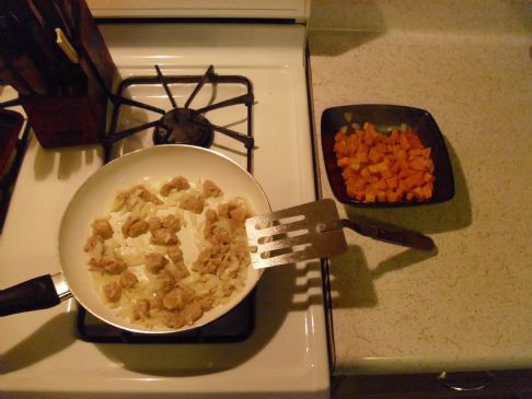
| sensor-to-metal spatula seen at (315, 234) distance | 68.9cm |
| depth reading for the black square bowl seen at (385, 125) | 85.7cm |
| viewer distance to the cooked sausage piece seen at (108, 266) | 71.9cm |
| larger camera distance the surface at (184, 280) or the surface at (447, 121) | the surface at (447, 121) |
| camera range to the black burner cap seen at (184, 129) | 82.7cm |
